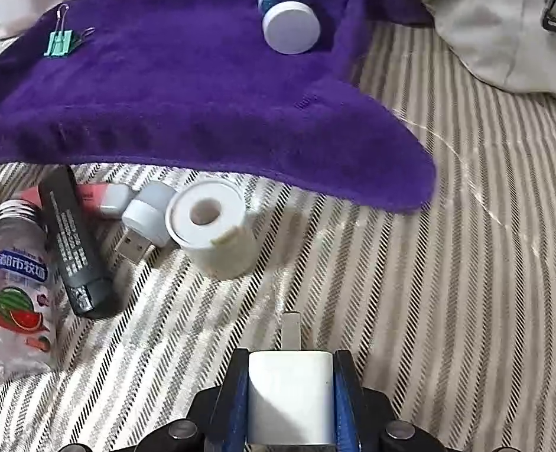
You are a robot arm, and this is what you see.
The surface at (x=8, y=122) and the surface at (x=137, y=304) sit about 15.3 centimetres from each other.
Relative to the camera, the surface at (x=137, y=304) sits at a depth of 14.1 centimetres.
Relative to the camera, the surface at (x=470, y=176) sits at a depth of 16.7 centimetres.
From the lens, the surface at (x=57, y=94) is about 23.8 centimetres away.
